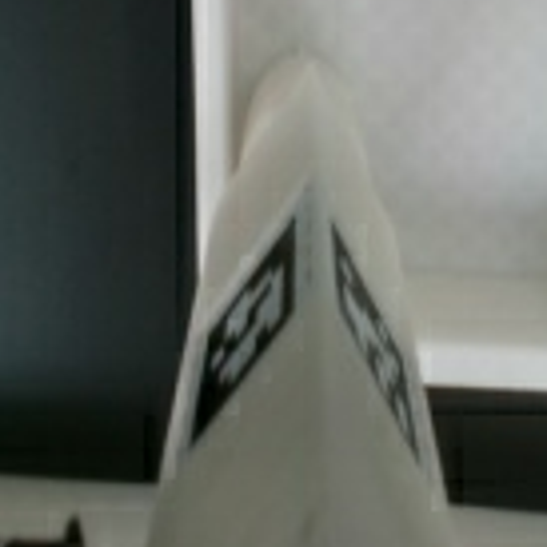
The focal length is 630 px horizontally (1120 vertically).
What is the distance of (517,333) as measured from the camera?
0.603ft

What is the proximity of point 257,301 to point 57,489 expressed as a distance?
0.423 ft

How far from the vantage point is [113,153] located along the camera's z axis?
0.178 m

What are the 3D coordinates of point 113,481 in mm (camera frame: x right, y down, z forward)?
(-50, 37, 203)

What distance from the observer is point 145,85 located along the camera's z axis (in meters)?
0.173

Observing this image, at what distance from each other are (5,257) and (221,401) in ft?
0.399

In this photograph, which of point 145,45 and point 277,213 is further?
point 145,45

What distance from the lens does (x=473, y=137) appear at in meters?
0.172

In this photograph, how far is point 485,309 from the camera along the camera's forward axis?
183 mm

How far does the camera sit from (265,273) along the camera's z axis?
9.8 cm

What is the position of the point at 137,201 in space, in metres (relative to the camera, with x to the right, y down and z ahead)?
(-0.038, -0.012, 0.181)

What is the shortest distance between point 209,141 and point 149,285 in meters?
0.050

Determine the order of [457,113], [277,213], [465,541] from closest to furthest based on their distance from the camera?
1. [277,213]
2. [457,113]
3. [465,541]

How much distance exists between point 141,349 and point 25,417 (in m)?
0.038

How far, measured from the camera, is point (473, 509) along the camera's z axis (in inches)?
7.91

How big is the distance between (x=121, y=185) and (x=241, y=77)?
0.039 metres

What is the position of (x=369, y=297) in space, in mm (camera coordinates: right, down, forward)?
(16, 2, 106)

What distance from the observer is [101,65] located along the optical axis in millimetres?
172

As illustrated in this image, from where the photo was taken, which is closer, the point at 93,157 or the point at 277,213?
the point at 277,213

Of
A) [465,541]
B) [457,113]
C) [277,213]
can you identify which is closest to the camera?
[277,213]

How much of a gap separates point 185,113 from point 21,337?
0.064m

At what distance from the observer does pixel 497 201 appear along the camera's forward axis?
17.6 centimetres

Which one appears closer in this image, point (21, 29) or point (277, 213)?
point (277, 213)
